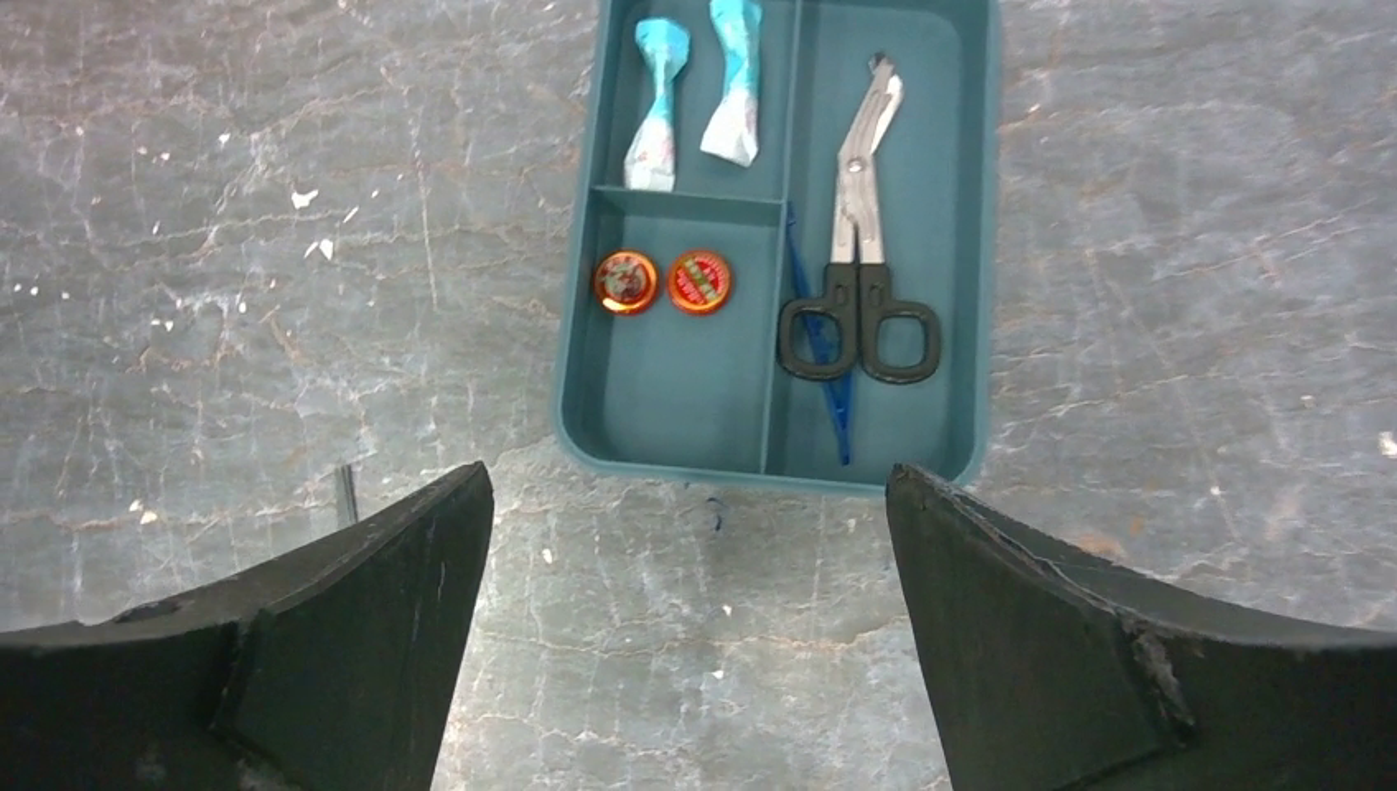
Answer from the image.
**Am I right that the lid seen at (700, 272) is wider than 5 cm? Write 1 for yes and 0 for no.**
0

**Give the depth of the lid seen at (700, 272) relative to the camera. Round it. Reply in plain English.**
Roughly 28 cm.

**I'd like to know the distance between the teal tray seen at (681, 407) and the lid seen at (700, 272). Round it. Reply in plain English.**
Close to 5 cm.

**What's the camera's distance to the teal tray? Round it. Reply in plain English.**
Estimated at 28 cm.

